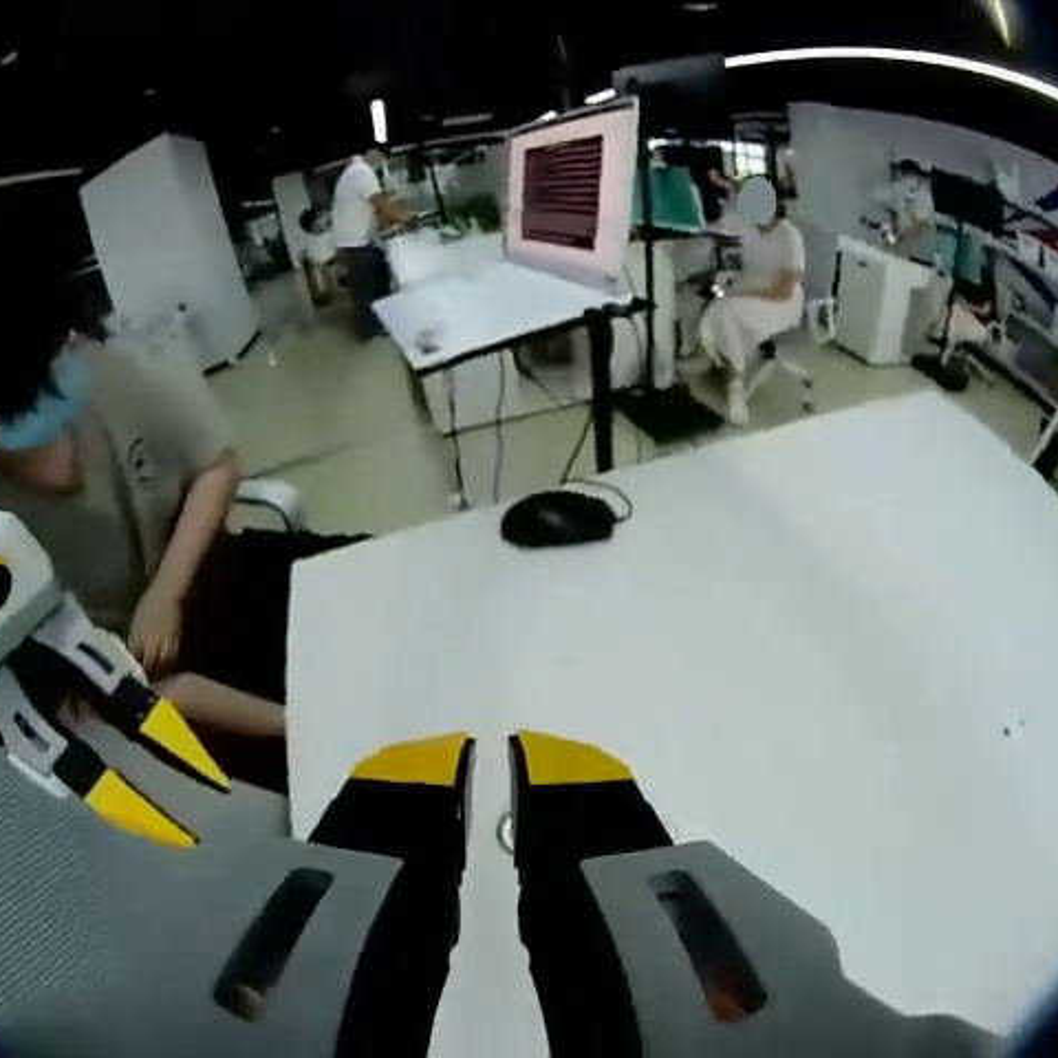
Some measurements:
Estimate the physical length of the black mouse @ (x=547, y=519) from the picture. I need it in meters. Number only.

0.115

